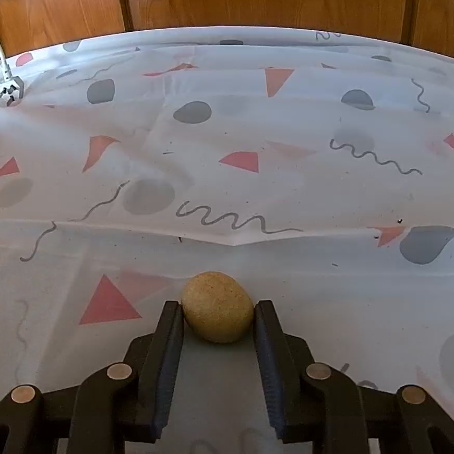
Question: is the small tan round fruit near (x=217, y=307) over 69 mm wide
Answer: Nope

